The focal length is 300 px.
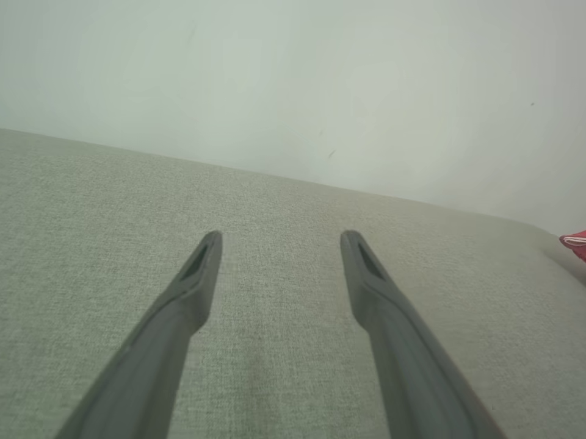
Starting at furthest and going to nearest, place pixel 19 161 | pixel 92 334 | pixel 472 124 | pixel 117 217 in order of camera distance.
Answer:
1. pixel 472 124
2. pixel 19 161
3. pixel 117 217
4. pixel 92 334

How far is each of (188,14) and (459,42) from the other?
44.5cm

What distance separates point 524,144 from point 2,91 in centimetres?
97.6

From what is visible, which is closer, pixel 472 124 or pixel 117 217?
pixel 117 217

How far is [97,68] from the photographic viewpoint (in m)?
0.414

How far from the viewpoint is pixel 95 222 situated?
0.202 m

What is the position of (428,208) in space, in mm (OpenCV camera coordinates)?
(206, -17, 456)

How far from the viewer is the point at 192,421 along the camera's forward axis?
12.3 cm

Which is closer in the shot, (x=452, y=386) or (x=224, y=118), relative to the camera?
(x=452, y=386)

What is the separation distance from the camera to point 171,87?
0.451 metres

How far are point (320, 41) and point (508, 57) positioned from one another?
1.180 feet

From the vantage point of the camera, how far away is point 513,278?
12.69 inches

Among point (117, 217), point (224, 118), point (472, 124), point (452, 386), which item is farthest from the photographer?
point (472, 124)

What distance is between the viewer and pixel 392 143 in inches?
23.22

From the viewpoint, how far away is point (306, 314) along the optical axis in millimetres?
189

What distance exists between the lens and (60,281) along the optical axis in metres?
0.155

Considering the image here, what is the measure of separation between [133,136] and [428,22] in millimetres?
515

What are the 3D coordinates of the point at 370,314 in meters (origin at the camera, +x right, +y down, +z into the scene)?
(0.021, 0.025, 0.079)

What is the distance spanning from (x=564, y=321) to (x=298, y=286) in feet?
0.911

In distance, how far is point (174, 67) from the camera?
439mm

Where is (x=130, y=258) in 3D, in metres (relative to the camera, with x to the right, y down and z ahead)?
(-0.105, 0.025, 0.185)

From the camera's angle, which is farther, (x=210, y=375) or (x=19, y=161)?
(x=19, y=161)

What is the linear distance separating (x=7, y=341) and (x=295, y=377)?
0.141 meters
